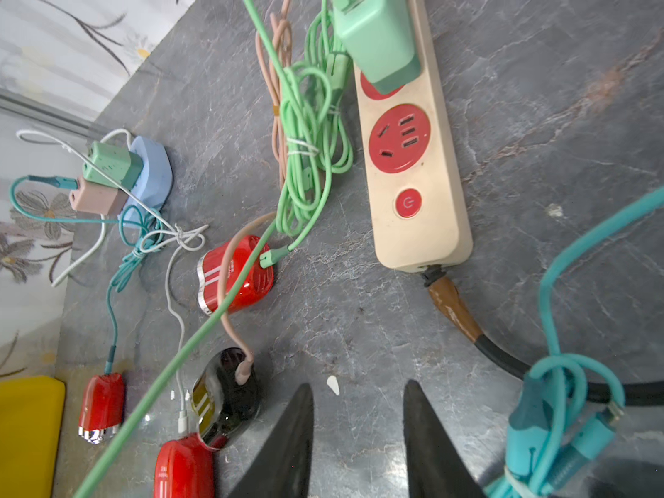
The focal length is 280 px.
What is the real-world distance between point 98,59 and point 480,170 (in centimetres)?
72.1

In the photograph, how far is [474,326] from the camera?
0.13 m

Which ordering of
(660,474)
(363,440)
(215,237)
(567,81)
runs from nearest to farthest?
(660,474)
(567,81)
(363,440)
(215,237)

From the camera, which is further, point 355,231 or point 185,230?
point 185,230

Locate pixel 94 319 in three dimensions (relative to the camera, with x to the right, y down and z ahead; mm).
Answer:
(-390, 108, 498)

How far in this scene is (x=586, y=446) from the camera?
9.5 centimetres

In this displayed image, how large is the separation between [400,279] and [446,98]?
0.358 ft

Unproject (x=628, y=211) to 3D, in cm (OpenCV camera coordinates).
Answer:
(12.6, -1.5, 10.8)

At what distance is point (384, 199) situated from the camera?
5.97 inches

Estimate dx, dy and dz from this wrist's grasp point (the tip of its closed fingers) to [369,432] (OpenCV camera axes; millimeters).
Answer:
(15, 57, 77)

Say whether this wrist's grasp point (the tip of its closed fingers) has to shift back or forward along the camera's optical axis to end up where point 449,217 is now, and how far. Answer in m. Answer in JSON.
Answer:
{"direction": "forward", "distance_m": 0.034}

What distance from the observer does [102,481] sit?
39.8cm

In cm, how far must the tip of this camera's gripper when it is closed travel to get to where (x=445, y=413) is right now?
8.1

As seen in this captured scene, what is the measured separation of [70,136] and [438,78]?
876 millimetres

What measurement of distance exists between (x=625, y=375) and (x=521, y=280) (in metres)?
0.05

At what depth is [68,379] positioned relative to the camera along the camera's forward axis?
54.0 centimetres

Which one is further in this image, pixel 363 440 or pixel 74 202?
pixel 74 202

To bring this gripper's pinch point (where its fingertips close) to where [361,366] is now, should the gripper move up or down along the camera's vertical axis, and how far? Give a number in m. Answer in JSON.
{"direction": "down", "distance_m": 0.022}

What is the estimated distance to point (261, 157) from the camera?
27.5 centimetres

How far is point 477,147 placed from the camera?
0.15m

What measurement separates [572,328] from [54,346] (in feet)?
2.91

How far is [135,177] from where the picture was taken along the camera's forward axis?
367 mm

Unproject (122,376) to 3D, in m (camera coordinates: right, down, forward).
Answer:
(-0.280, 0.160, 0.405)

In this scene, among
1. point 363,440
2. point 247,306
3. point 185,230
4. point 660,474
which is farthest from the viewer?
point 185,230

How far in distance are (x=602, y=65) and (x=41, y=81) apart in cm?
88.6

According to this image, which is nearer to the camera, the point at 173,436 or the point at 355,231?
the point at 355,231

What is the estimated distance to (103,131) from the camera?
2.037 feet
